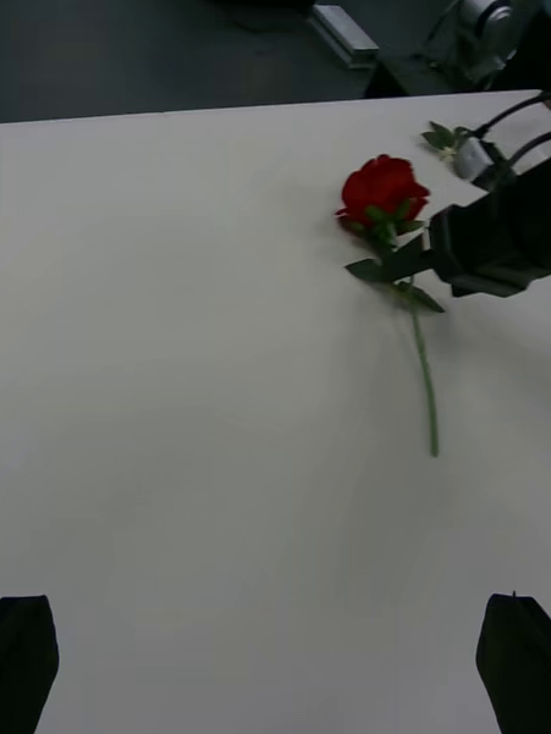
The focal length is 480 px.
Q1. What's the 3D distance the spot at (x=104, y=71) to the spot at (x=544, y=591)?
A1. 2.13 metres

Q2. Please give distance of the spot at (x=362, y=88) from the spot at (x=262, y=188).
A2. 2.27 metres

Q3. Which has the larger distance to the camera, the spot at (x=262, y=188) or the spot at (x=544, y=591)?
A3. the spot at (x=262, y=188)

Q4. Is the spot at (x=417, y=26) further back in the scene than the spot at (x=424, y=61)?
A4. yes

